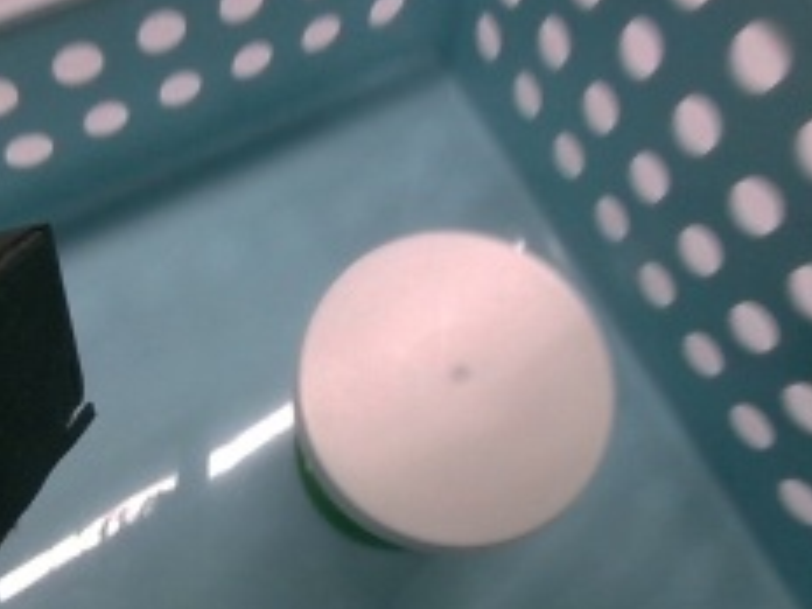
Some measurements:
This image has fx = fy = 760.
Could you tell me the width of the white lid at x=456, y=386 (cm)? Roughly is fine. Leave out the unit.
4

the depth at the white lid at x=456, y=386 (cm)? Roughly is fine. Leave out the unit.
10

